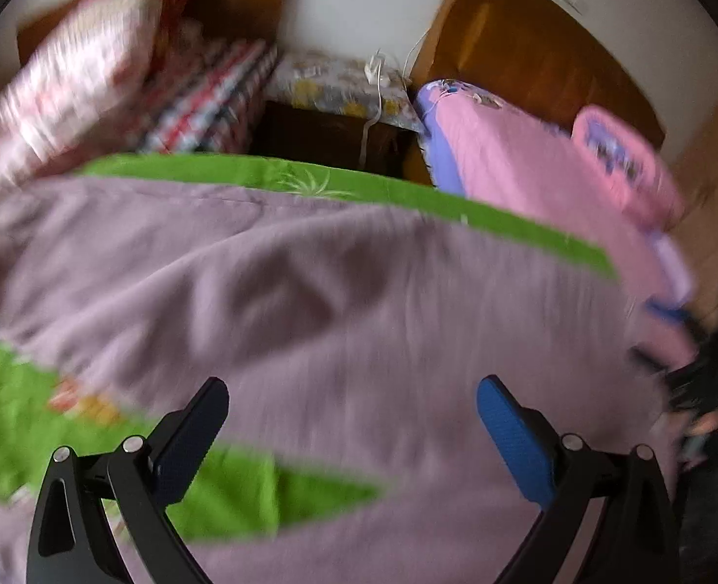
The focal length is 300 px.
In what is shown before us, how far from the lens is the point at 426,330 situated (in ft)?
0.769

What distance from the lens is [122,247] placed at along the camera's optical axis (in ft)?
0.622

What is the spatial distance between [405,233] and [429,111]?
911mm

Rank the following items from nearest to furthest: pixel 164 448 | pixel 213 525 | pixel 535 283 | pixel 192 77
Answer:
pixel 164 448
pixel 213 525
pixel 535 283
pixel 192 77

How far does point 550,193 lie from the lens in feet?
2.203

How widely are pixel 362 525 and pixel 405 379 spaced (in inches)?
4.08

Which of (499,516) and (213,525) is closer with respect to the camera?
(213,525)

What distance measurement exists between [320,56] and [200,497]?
1336mm

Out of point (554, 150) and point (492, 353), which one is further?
point (554, 150)

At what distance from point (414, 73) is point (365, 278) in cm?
126.4

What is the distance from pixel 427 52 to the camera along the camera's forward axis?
0.931 m

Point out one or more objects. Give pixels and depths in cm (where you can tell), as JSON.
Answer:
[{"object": "green sheet", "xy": [238, 493], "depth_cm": 14.0}, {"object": "pink pillow", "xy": [624, 160]}, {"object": "cable", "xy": [379, 98]}]

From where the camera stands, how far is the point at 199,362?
16.2 centimetres

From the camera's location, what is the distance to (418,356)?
21.9 centimetres

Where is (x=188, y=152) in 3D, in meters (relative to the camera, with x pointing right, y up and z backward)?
(-0.341, 0.282, -0.493)

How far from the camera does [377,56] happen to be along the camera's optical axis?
3.064 ft

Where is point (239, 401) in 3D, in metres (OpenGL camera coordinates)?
(-0.072, -0.066, -0.166)

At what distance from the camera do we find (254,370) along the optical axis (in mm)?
175
